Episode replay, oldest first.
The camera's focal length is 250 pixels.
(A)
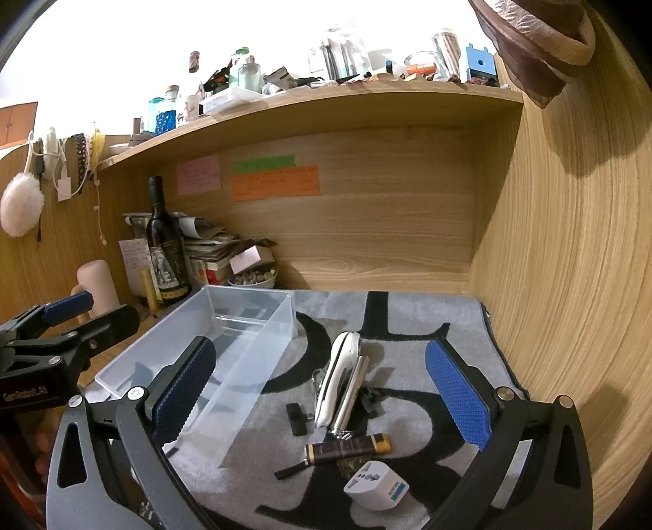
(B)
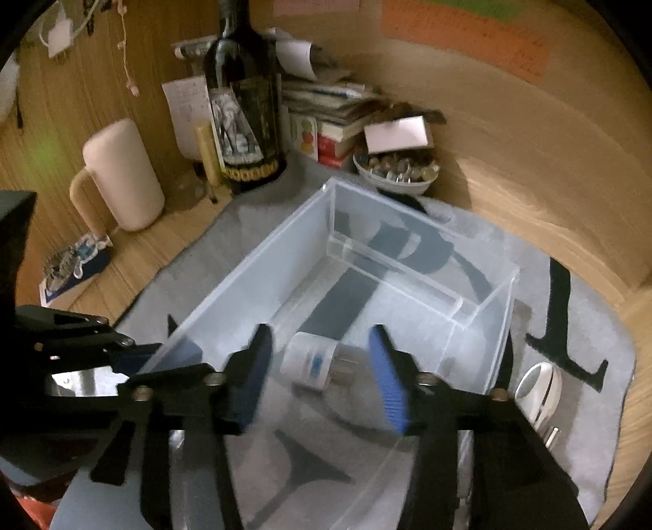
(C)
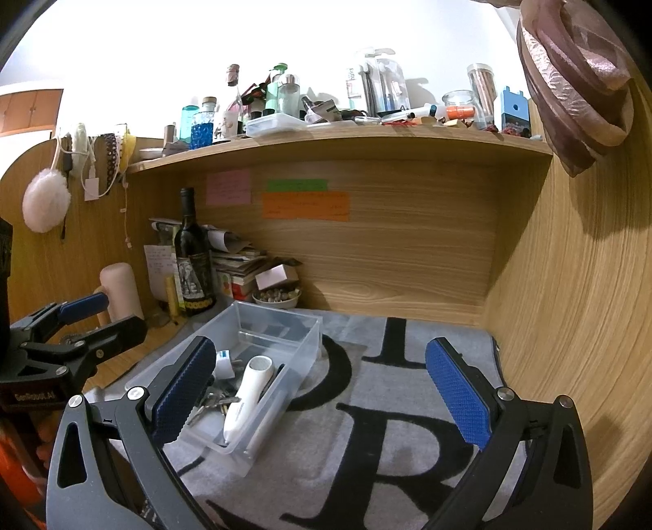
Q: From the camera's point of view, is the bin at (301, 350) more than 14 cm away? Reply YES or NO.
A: YES
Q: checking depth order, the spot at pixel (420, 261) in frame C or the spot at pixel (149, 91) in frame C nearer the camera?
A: the spot at pixel (420, 261) in frame C
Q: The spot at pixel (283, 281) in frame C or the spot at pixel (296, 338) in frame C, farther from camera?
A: the spot at pixel (283, 281) in frame C
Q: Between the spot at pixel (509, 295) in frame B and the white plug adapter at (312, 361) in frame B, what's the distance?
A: 13.9 cm
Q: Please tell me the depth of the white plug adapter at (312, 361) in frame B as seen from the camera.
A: 15.4 cm
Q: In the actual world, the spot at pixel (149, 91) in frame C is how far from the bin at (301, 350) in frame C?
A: 103.5 cm
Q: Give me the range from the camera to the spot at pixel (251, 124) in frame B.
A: 20.9 cm
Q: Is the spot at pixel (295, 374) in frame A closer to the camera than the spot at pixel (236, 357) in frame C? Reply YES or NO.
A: YES
